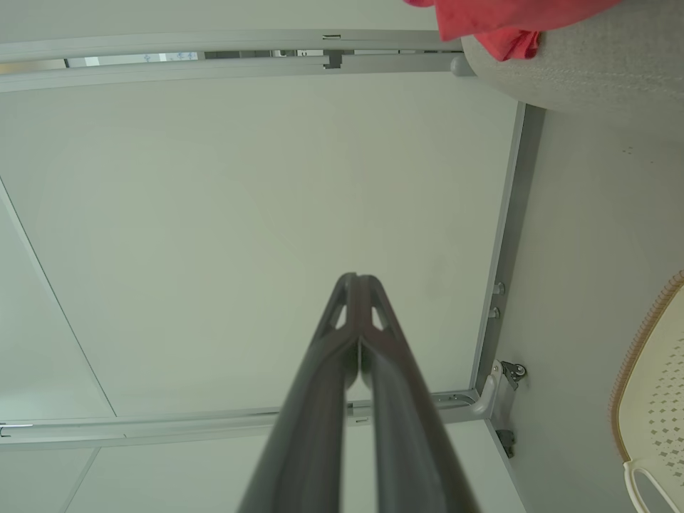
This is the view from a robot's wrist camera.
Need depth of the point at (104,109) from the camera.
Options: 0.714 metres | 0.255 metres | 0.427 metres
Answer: 0.714 metres
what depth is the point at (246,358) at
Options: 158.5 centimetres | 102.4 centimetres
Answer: 102.4 centimetres
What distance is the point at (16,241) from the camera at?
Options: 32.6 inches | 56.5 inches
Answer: 32.6 inches
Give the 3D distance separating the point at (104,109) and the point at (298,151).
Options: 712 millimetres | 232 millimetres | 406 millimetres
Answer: 406 millimetres
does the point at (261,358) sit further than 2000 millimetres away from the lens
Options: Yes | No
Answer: No
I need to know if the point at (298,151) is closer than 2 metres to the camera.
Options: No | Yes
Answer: Yes
